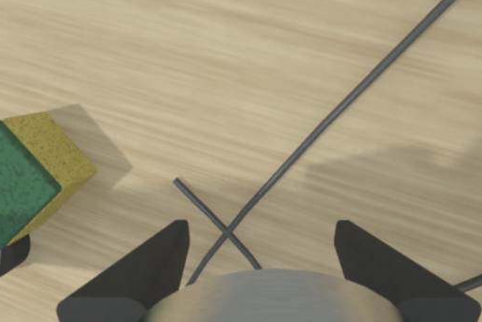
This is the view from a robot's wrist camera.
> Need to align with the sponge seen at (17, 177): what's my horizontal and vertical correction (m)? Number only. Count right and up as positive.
(-0.161, 0.003)
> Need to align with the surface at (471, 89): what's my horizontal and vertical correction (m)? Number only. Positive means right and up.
(0.112, 0.065)
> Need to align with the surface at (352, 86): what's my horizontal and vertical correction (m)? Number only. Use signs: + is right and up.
(0.053, 0.064)
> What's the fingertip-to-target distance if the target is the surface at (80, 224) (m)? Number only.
0.185
